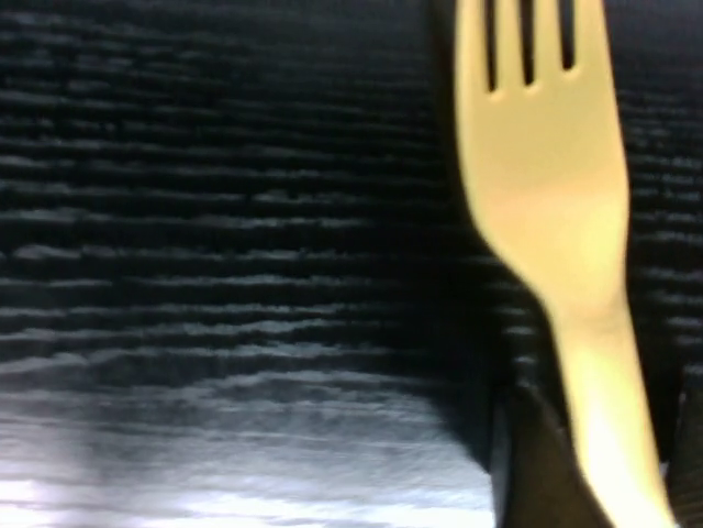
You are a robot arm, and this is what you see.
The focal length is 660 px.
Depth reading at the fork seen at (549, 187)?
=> The fork seen at (549, 187) sits about 4.1 inches away.
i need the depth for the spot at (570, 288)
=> That's 4.2 inches.
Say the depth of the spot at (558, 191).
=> Roughly 4.1 inches from the viewpoint.
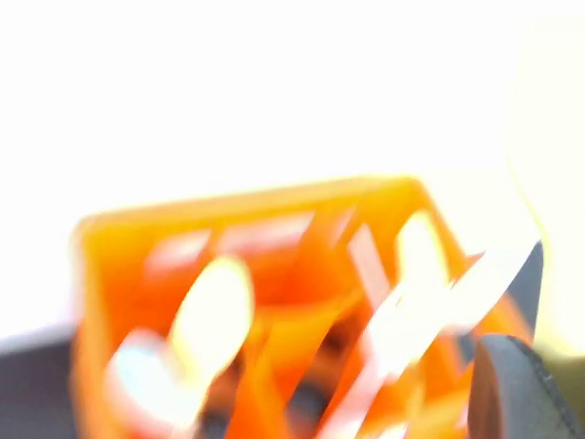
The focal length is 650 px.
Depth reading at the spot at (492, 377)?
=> The spot at (492, 377) sits about 3.9 inches away.
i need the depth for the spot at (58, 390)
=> That's 16.7 inches.
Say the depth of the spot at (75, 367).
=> Roughly 17.2 inches from the viewpoint.
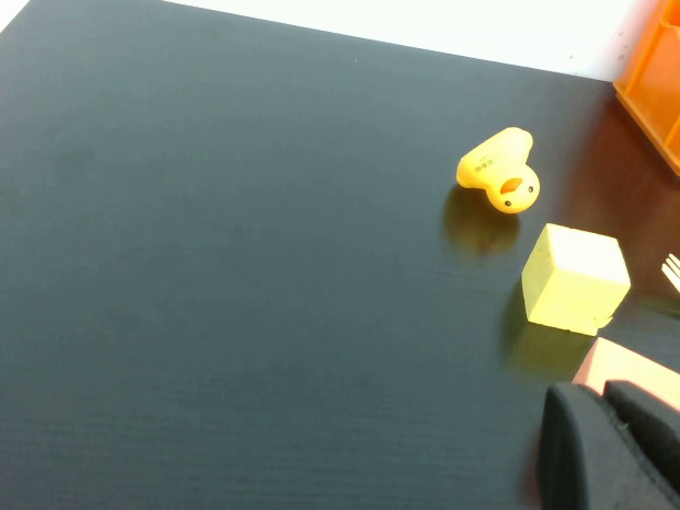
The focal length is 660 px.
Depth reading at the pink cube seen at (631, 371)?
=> The pink cube seen at (631, 371) sits about 10.4 inches away.
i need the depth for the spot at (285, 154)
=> That's 16.0 inches.
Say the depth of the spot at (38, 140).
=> Roughly 14.6 inches from the viewpoint.
